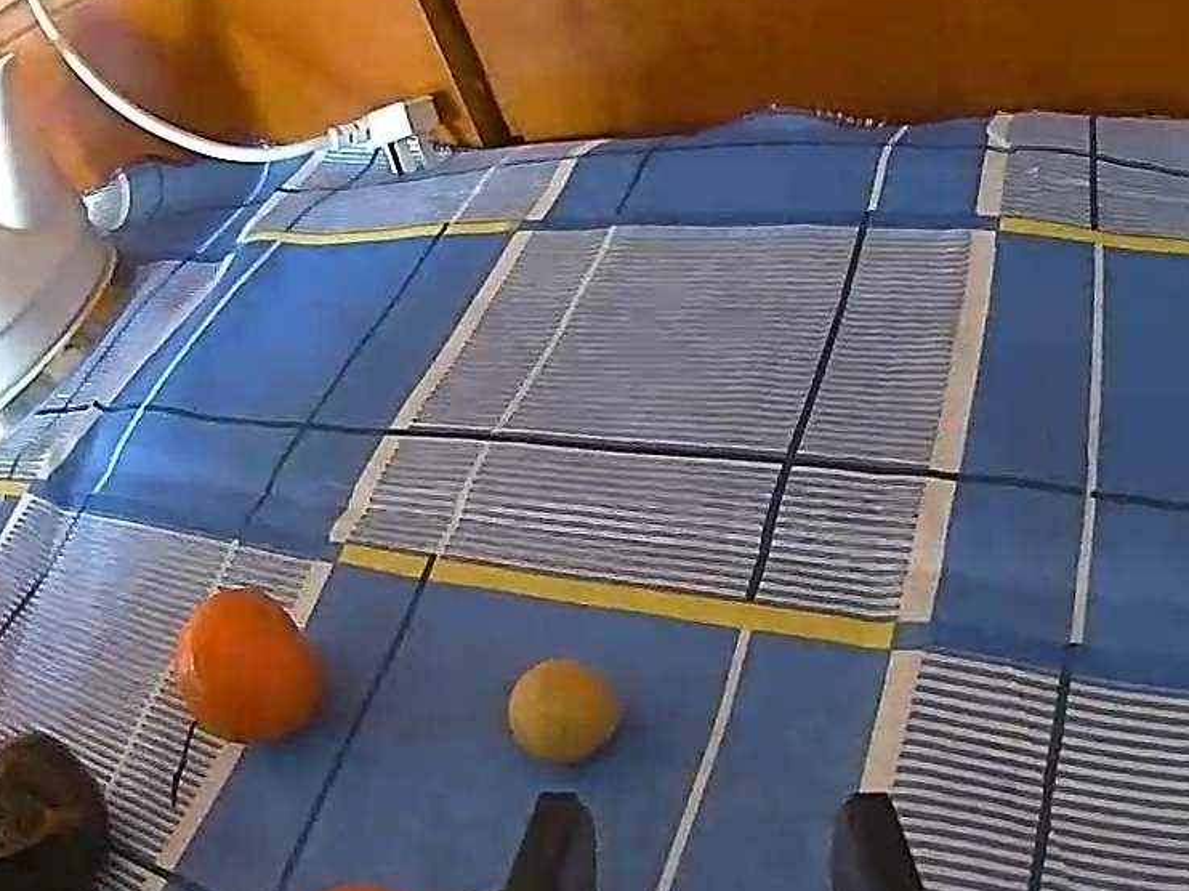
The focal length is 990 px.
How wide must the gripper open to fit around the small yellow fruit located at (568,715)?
approximately 2.5 cm

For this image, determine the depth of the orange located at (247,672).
approximately 22.6 cm

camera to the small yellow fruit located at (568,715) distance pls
approximately 21.6 cm

